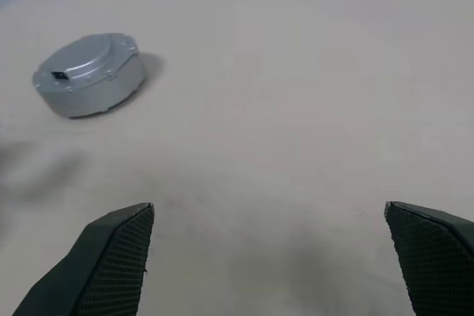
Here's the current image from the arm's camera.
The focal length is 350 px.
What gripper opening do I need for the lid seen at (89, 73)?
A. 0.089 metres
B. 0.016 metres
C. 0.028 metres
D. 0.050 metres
A. 0.089 metres
